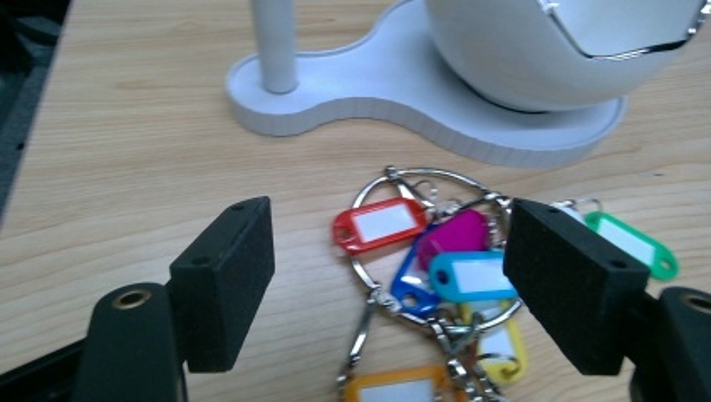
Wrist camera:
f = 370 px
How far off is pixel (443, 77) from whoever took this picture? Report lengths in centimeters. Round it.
Around 22 cm
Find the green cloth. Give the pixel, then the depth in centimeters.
I don't see the green cloth anywhere in the frame.
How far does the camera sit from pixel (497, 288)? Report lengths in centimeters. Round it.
Around 15 cm
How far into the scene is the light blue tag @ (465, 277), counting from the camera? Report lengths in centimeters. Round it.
Around 15 cm
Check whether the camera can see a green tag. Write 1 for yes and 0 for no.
1
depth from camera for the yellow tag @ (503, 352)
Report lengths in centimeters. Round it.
Around 14 cm
